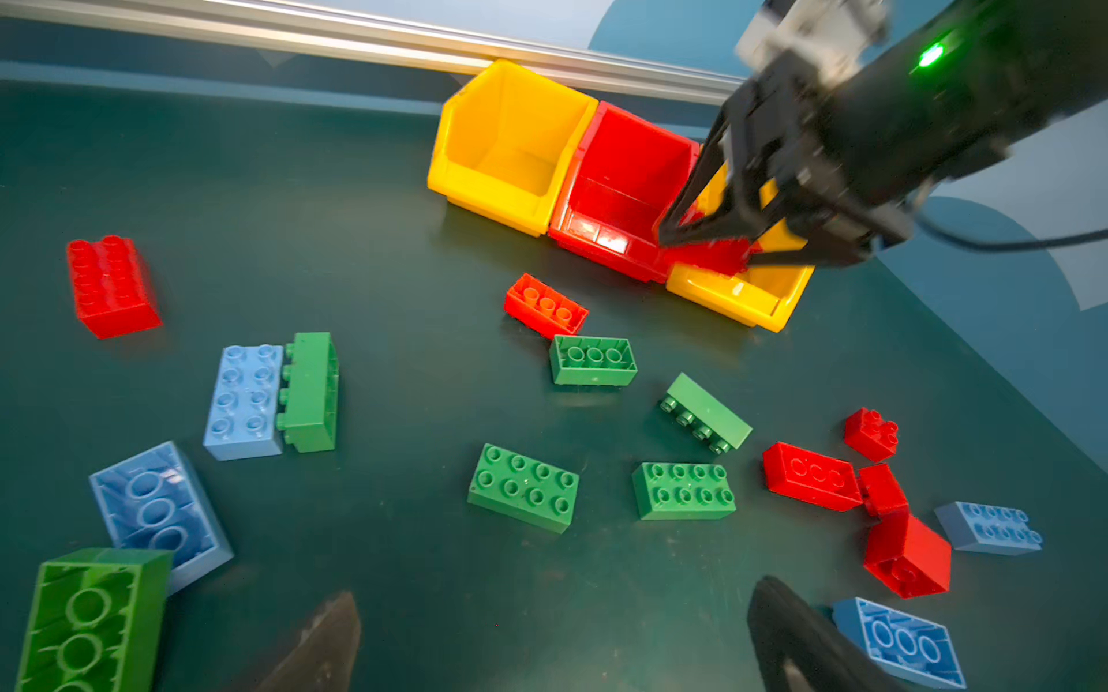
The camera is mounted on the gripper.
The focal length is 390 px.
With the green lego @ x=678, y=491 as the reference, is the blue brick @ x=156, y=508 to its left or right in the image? left
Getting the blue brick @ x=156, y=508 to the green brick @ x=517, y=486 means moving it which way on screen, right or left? right
